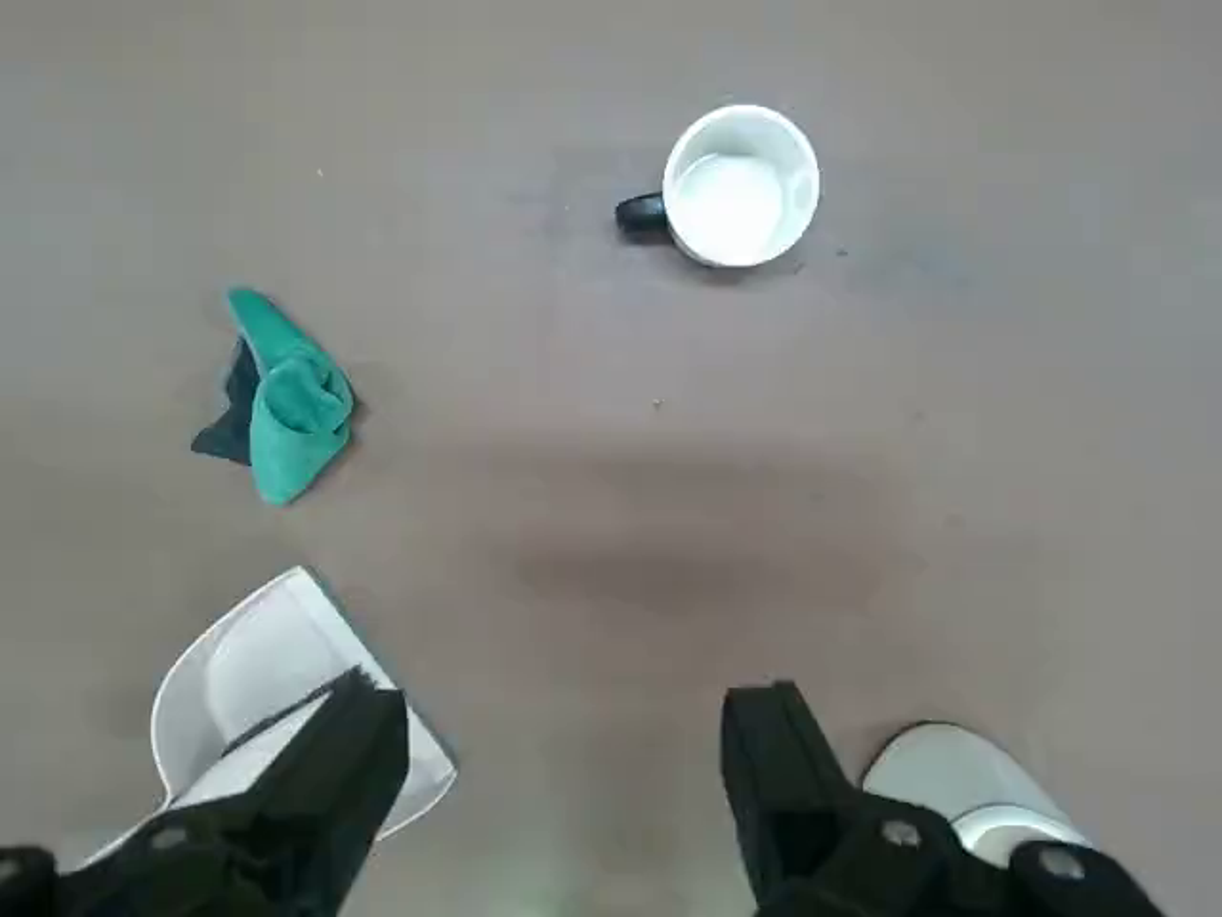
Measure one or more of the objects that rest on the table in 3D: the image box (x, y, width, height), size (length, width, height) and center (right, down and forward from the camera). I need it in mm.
1. white mug: [617, 105, 202, 162]; [111, 97, 81]; [76, -170, 493] mm
2. teal cloth: [229, 288, 124, 216]; [157, 77, 55]; [-232, -48, 539] mm

